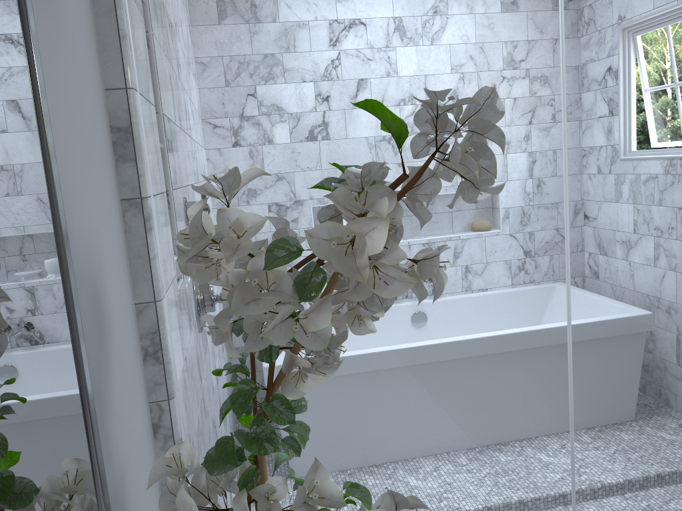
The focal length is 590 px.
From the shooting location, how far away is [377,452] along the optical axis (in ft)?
13.0

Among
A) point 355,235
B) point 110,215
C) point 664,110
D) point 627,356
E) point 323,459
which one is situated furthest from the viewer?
point 664,110

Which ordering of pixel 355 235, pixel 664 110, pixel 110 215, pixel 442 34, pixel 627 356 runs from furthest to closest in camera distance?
1. pixel 442 34
2. pixel 664 110
3. pixel 627 356
4. pixel 110 215
5. pixel 355 235

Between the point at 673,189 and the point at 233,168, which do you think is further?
the point at 673,189

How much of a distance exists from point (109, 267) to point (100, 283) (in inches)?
2.3

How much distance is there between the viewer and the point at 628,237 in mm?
4456

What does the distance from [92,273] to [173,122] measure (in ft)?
13.2

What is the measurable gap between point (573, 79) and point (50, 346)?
560cm

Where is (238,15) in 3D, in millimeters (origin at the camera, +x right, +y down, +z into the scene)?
(-1007, -2366, 5820)

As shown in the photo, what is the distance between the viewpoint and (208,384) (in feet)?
12.7

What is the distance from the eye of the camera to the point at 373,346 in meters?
4.86

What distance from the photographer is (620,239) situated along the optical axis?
4.52 metres

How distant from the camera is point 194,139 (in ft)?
16.3

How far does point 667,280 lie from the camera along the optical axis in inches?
160

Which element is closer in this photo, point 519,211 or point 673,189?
point 673,189

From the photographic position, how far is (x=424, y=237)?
16.8ft

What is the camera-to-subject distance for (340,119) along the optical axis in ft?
18.3

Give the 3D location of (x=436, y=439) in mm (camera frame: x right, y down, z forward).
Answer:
(627, 1208, 3873)

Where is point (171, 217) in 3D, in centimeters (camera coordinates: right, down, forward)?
(-119, -26, 414)

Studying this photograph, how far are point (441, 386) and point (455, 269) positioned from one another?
1271 mm

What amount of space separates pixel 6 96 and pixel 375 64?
551cm

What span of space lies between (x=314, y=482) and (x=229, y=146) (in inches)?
210
